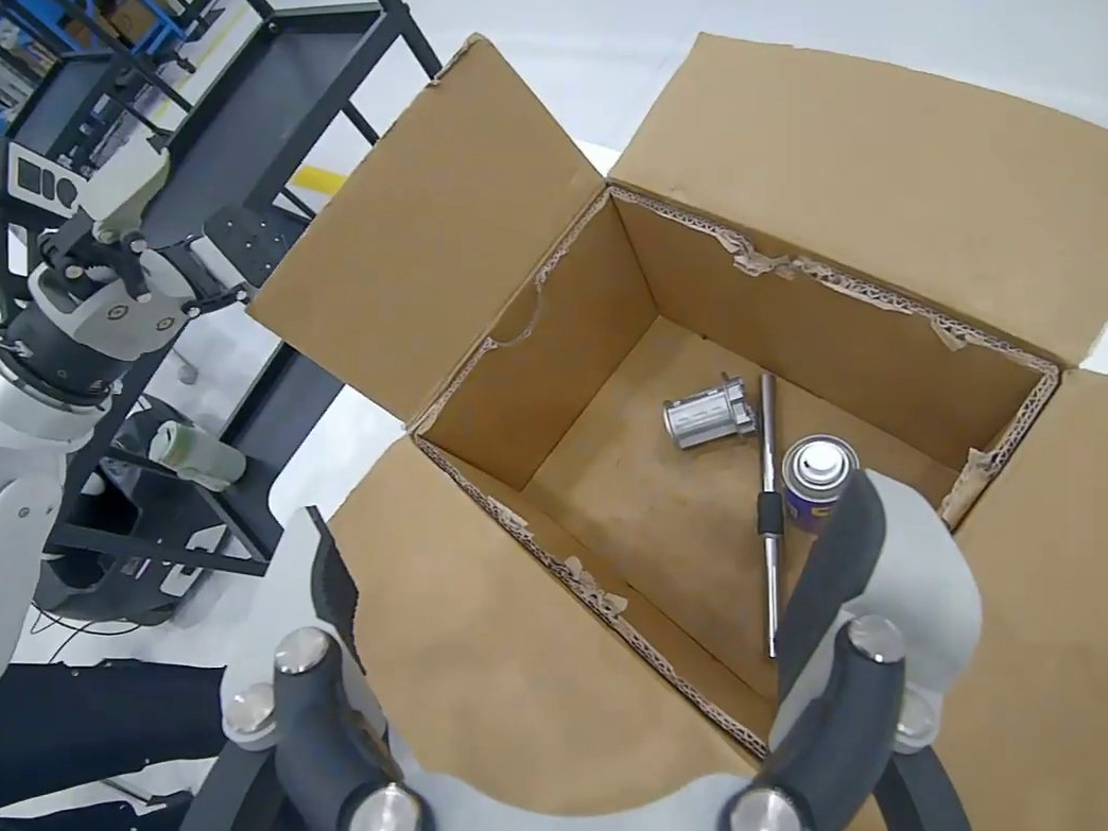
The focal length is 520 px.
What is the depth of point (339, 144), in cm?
189.3
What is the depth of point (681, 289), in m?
0.42
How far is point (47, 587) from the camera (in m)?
0.96
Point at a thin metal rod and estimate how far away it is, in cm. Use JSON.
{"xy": [767, 488], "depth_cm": 40.6}
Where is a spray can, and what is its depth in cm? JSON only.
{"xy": [816, 484], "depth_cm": 32.0}
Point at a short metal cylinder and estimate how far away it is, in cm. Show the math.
Position in the image: (702, 417)
Edge pixels: (668, 432), (748, 402)
Apparent size = √((748 - 668)² + (432 - 402)²) = 85 px
Actual size ≈ 6.8 cm
Depth = focal length · actual size / apparent size = 520 · 6.8 / 85 = 41.6 cm
